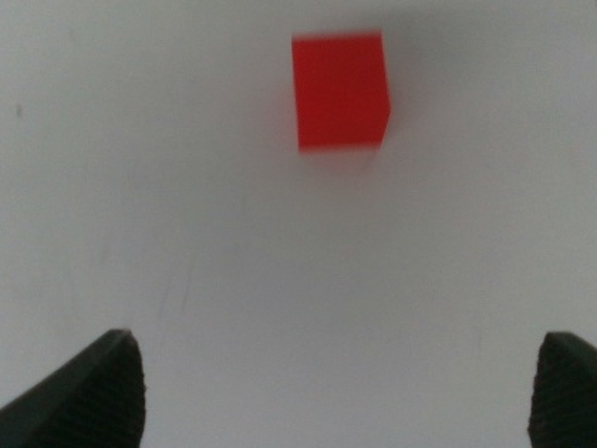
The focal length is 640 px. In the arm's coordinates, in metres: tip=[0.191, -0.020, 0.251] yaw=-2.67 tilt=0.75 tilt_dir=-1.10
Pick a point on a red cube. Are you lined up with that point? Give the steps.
Red cube: pixel (340, 90)
Spot straight below the gripper: (316, 444)
Error right in the picture: about 0.012 m
Error up in the picture: about 0.171 m
Picture right, in the arm's axes = (cos(yaw), sin(yaw)) = (cos(-2.67), sin(-2.67)) = (-0.891, -0.454)
Picture up, in the arm's axes = (-sin(yaw), cos(yaw)) = (0.454, -0.891)
Move = error right * picture right + error up * picture up = 0.012 * (-0.891, -0.454) + 0.171 * (0.454, -0.891) = (0.067, -0.158) m
Target = tip + move = (0.191, -0.020) + (0.067, -0.158) = (0.258, -0.178) m
Length of the move = sqrt(0.067^2 + (-0.158)^2) = 0.172 m
Lined up (within 0.02 m)? 0.172 >= 0.02, so no
